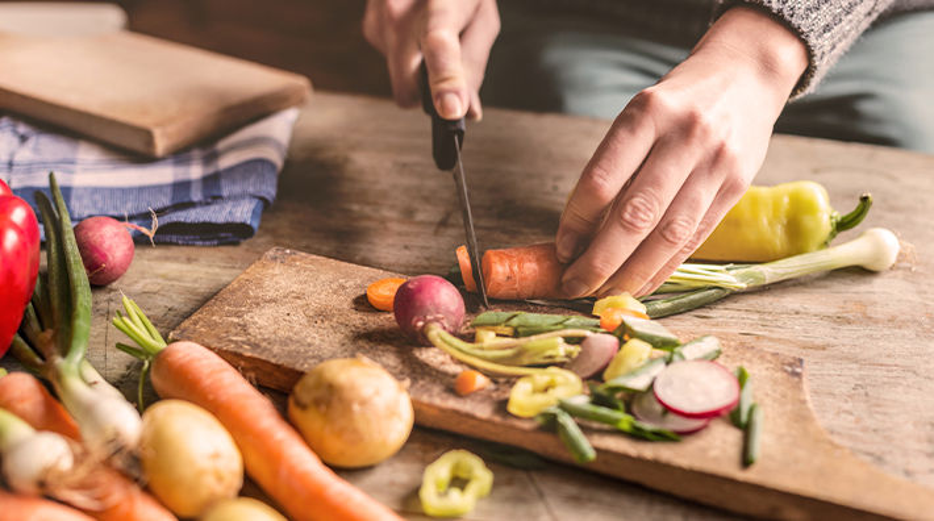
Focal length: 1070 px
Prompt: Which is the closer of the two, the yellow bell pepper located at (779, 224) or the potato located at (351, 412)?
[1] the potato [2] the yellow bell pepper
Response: [1] the potato

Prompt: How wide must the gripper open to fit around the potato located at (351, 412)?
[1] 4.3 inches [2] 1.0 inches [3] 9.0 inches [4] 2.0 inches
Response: [4] 2.0 inches

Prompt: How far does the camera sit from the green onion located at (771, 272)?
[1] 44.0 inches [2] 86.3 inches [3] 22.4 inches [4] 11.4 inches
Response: [3] 22.4 inches

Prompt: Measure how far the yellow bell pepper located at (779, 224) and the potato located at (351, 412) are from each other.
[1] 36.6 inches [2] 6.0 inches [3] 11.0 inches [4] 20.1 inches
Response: [3] 11.0 inches

